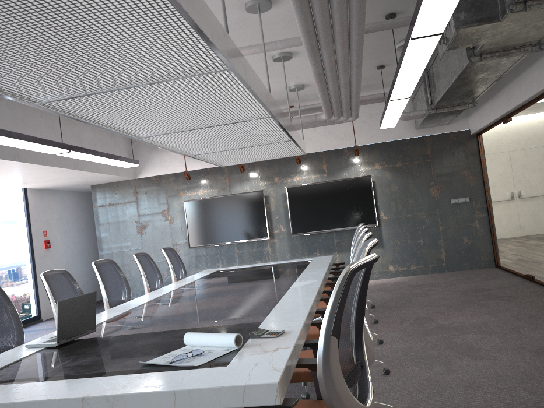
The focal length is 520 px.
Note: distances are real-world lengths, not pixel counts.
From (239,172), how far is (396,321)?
499 cm

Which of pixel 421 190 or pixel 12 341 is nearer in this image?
pixel 12 341

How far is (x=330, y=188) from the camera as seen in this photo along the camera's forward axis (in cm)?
972

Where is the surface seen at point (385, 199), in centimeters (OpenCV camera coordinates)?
(211, -8, 969)

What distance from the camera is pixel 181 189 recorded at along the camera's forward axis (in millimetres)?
10306

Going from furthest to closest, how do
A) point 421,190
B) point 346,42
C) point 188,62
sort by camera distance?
point 421,190 > point 346,42 > point 188,62

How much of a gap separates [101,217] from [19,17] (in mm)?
8861

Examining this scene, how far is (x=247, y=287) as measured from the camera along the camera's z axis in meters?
4.95

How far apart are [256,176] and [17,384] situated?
7.85 meters

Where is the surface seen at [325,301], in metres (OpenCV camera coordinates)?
(0.45, 0.83, 4.41)

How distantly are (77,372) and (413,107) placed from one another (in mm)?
8307

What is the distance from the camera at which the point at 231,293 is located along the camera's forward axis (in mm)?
4674

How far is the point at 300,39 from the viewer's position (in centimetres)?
531

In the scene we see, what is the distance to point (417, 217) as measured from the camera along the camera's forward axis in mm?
9597

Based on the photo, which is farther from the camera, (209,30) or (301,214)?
(301,214)

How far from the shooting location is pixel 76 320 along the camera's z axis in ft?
10.9

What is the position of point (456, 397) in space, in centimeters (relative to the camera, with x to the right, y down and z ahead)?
(126, 132, 354)

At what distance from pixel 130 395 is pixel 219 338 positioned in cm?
65

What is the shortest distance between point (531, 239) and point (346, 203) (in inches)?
130

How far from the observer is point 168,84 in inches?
132

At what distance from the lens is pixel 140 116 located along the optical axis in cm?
414

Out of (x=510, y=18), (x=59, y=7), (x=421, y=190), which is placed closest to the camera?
(x=59, y=7)

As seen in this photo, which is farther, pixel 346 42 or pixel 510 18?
pixel 346 42
